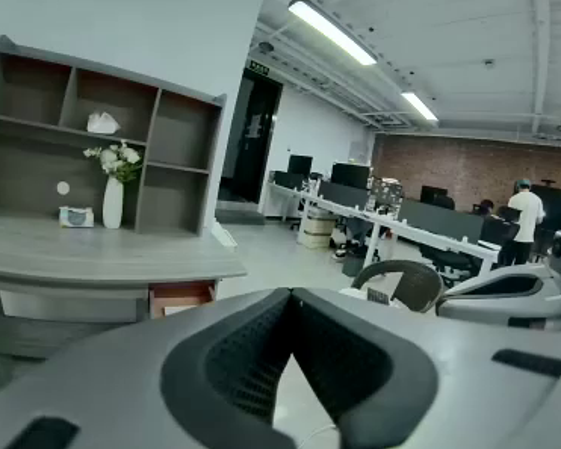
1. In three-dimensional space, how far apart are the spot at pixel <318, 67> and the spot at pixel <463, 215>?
282.3 cm
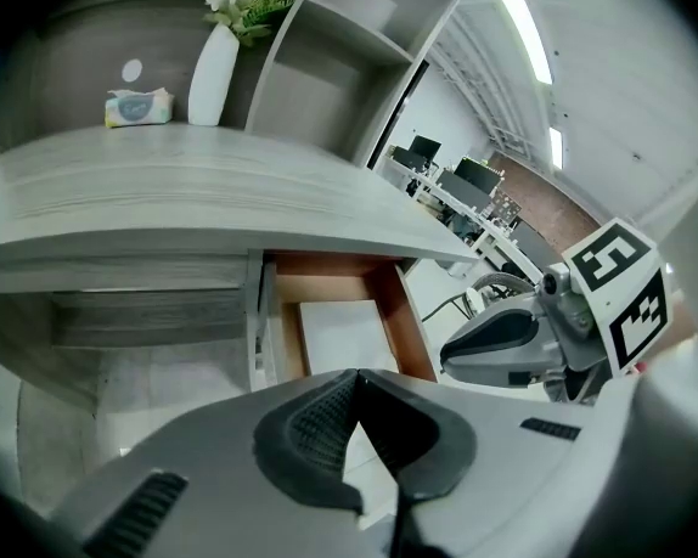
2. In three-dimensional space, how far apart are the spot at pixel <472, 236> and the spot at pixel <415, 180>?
134.7 cm
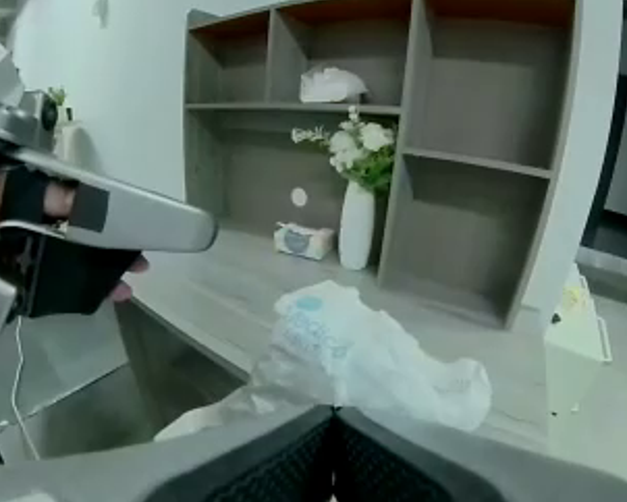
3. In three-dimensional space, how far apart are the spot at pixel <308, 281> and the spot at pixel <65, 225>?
51.0 cm
